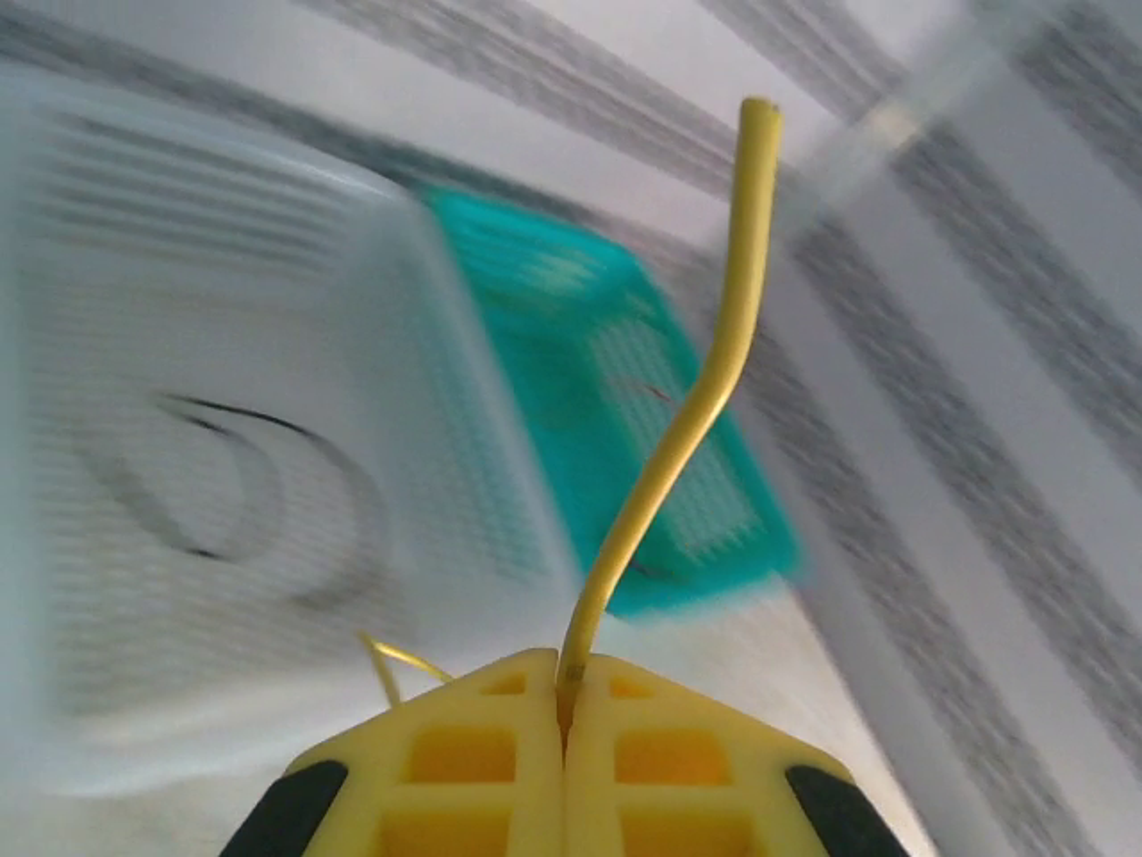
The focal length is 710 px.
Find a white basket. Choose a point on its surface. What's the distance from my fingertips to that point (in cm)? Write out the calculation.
Where the fingertips would meet: at (565, 690), depth ≈ 9.4 cm
White basket: at (188, 254), depth ≈ 45.3 cm
Ahead = object depth - fingertip depth = 45.3 - 9.4 = 35.9 cm
Right of the fingertips ≈ -24.2 cm
Down from the fingertips ≈ -15.1 cm
Distance = sqrt(ahead^2 + right^2 + down^2) = sqrt(35.9^2 + (-24.2)^2 + (-15.1)^2) = 45.9 cm
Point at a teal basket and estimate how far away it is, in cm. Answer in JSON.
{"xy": [596, 356], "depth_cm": 70.6}
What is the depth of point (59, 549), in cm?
32.6
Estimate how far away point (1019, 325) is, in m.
0.66
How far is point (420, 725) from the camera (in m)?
0.07
